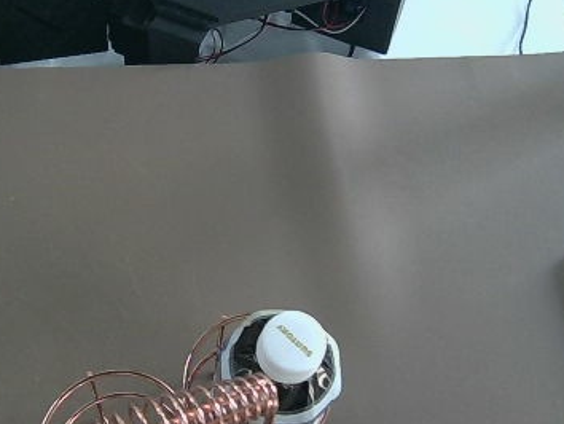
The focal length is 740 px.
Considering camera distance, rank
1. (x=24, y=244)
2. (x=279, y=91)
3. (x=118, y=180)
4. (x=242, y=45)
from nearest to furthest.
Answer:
(x=24, y=244)
(x=118, y=180)
(x=279, y=91)
(x=242, y=45)

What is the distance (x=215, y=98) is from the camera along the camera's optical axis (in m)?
0.648

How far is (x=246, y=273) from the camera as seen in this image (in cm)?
57.6

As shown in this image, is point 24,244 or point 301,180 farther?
point 301,180

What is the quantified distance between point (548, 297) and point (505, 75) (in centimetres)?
21.9

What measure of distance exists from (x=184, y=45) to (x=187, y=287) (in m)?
0.223

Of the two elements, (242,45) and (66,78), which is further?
(242,45)

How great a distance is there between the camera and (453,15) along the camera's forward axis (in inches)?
34.50

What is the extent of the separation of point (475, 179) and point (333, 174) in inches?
4.86

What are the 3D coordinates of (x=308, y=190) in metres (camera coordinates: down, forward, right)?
(-0.018, 0.620, 0.022)

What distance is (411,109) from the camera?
674 millimetres

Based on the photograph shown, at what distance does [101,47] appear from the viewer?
28.63 inches

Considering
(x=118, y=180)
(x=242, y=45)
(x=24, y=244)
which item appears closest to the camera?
(x=24, y=244)

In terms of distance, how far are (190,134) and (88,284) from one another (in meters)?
0.158

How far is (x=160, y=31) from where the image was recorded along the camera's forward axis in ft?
2.140

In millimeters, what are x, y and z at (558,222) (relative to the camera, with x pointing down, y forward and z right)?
(9, 642, 232)

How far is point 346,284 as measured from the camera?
585mm

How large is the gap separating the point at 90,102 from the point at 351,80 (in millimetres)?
232

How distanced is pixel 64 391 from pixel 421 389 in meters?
0.262

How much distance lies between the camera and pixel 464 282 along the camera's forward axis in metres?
0.602

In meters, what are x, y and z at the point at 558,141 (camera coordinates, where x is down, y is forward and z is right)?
(-0.062, 0.683, 0.245)

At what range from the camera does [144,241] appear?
576mm

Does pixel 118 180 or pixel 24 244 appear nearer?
pixel 24 244
